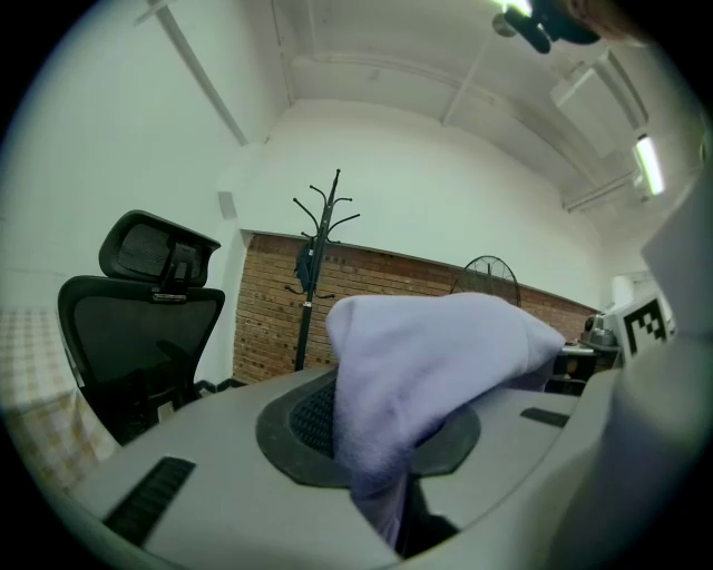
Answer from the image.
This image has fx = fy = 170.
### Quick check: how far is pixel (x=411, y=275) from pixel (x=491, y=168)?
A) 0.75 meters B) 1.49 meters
B

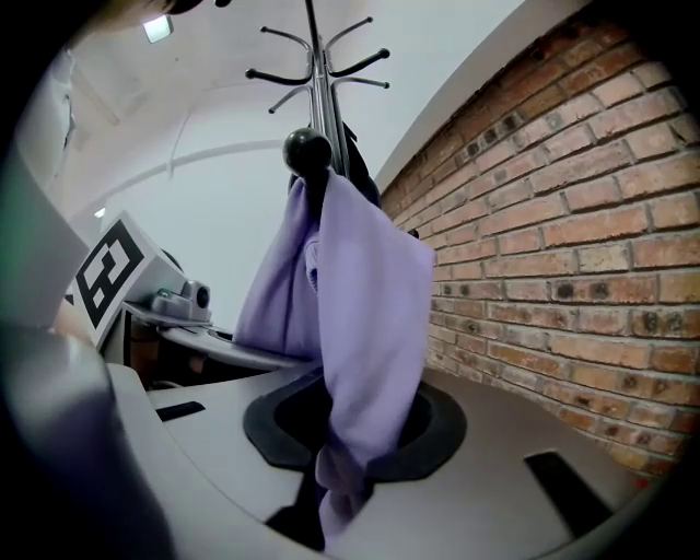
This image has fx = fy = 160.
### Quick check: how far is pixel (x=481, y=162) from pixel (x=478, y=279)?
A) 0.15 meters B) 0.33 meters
B

